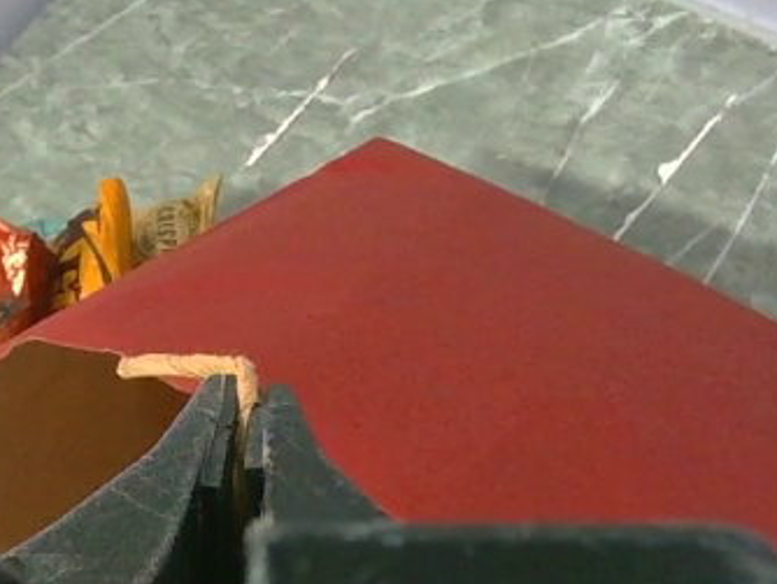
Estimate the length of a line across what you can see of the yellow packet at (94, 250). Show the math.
Real size: about 6.9 cm
Edge pixels: (51, 302), (129, 210)
Size in the image = sqrt((129 - 51)^2 + (302 - 210)^2) = 121 px
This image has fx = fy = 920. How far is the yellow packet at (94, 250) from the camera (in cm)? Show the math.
Depth = focal length * real size / size in the image = 920 * 6.9 / 121 = 52.5 cm
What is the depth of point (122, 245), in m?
0.52
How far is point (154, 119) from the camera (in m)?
0.66
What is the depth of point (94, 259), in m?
0.52
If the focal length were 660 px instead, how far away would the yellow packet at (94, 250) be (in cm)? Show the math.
Depth = focal length * real size / size in the image = 660 * 6.9 / 121 = 37.6 cm
